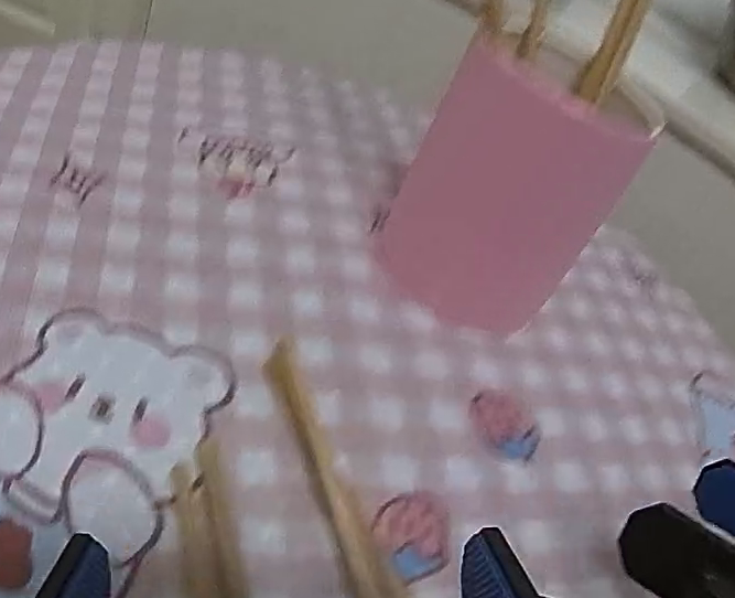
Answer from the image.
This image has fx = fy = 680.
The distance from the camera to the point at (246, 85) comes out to 314mm.
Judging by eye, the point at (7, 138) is 228mm from the camera.
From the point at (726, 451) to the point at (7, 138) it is 311mm.
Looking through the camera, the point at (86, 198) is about 219mm away.
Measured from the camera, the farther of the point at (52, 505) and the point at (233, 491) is the point at (233, 491).
